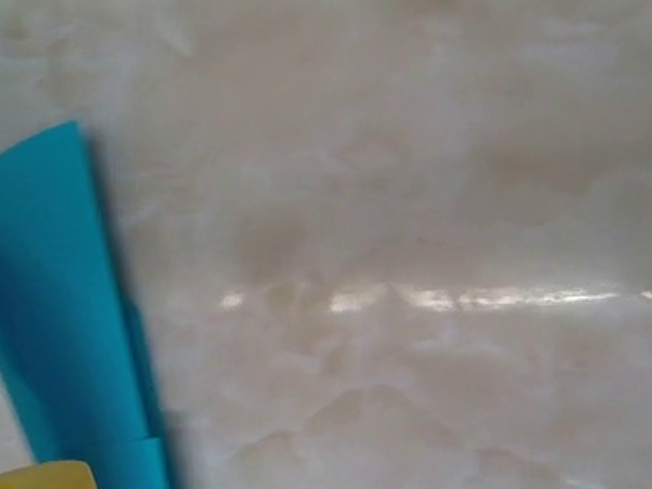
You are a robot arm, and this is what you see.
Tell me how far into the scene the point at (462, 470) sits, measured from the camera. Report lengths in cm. The depth is 16.7 centimetres.
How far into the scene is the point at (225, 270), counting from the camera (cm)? 20.0 centimetres from the camera.
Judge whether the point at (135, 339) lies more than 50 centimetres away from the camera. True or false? False.
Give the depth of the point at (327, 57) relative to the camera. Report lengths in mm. Estimated at 188 millimetres.
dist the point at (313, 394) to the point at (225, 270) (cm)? Approximately 4.3 centimetres.
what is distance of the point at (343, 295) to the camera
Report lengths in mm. The point at (343, 295) sits about 183 millimetres away.
